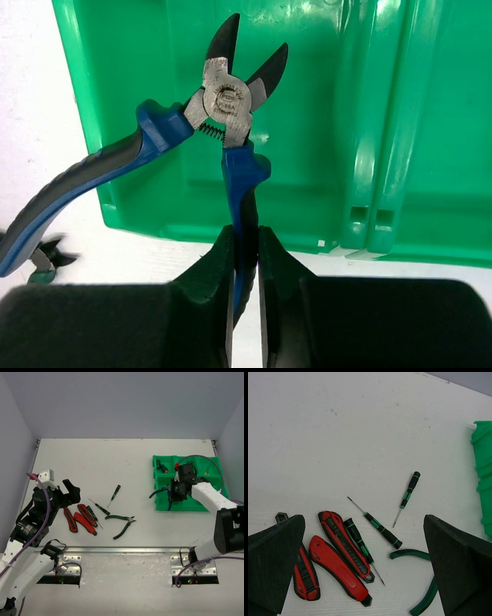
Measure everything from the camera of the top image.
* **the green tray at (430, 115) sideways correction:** 4.1 inches right
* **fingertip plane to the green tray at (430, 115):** 2.4 inches
